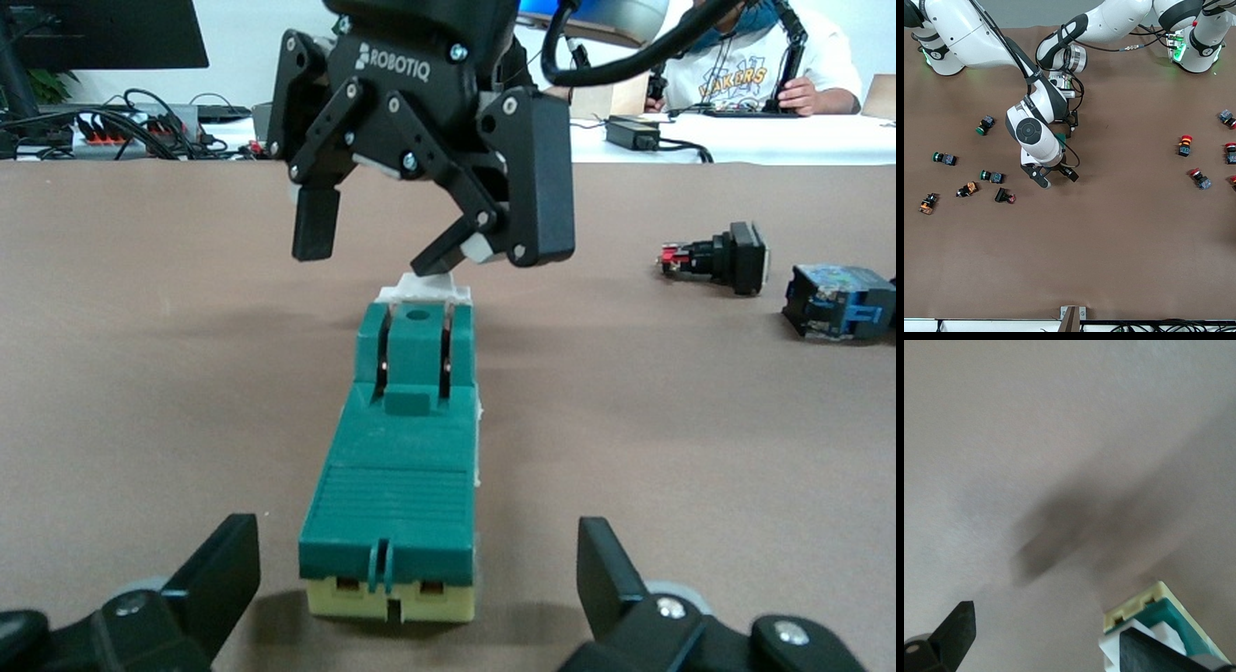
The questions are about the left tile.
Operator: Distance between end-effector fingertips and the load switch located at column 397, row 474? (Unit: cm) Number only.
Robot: 3.0
